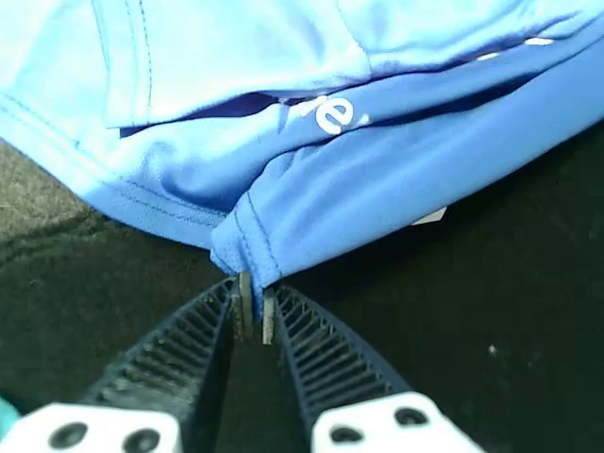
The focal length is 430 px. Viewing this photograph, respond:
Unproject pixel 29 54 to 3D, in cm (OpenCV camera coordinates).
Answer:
(-10.4, -6.6, 17.0)

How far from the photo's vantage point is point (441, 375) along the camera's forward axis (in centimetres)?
20.5

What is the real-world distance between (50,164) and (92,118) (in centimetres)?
2.4

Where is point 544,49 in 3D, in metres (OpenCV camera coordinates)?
(0.099, -0.067, 0.168)

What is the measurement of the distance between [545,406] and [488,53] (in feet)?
0.522

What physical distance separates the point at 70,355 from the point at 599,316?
0.247 metres

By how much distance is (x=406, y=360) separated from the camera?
8.09 inches

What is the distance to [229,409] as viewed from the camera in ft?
0.695

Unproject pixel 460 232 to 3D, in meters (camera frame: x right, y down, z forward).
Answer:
(0.076, 0.006, 0.195)

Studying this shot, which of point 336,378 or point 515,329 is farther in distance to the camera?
point 515,329

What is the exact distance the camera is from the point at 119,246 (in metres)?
0.201

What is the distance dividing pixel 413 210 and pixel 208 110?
0.088 meters

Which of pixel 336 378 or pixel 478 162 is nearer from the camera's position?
pixel 336 378

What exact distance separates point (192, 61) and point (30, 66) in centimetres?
6.5

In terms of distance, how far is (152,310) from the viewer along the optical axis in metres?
0.206

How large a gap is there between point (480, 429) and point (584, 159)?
0.133 meters

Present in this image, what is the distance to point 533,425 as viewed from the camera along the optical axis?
20.1 centimetres

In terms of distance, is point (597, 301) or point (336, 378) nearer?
point (336, 378)

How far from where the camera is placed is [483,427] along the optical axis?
206 mm

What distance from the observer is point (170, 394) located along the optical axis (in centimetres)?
8.3

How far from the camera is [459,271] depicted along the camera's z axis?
0.198 meters
